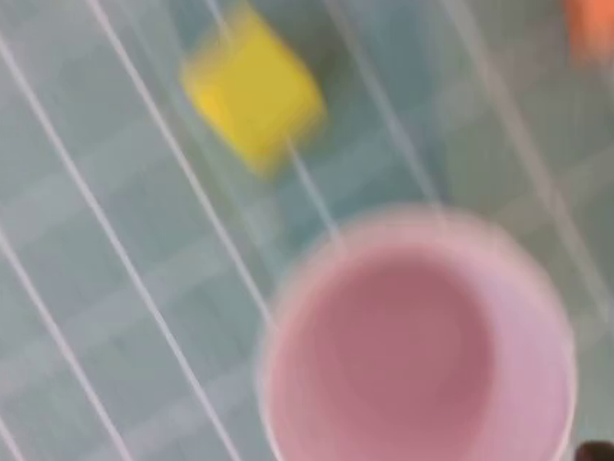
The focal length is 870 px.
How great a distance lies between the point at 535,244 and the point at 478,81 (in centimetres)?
7.1

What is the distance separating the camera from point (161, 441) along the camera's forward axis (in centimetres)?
37.6

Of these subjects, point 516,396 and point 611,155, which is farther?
point 611,155

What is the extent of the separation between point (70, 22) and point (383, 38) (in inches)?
5.13

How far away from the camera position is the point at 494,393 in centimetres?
31.1

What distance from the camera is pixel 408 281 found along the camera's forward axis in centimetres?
33.6

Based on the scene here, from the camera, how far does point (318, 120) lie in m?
0.364

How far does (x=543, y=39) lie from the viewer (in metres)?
0.353

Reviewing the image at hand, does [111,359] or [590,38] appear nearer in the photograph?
[590,38]

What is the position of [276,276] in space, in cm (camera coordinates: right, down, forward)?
(-1.3, 2.0, 36.9)

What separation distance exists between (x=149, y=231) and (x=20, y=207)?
0.185 feet

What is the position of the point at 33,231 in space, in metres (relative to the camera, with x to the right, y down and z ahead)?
(-0.117, 0.001, 0.379)

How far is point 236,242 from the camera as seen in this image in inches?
14.57

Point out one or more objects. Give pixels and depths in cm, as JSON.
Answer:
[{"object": "pink cup", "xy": [413, 376], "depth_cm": 33.7}]

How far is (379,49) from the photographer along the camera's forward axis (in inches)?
14.15

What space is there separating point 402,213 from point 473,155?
3.7 cm

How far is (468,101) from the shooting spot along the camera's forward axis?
35.7 centimetres

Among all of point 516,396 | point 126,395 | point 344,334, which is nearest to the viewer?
point 516,396
